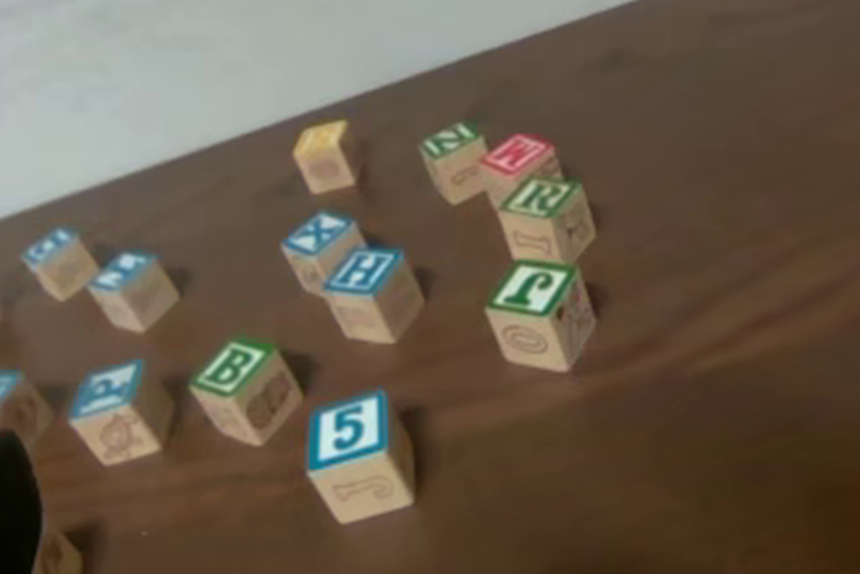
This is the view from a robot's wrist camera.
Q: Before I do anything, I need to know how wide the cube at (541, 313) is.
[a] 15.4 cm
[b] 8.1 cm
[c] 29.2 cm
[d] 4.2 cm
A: d
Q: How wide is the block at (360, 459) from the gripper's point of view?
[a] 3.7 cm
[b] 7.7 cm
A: a
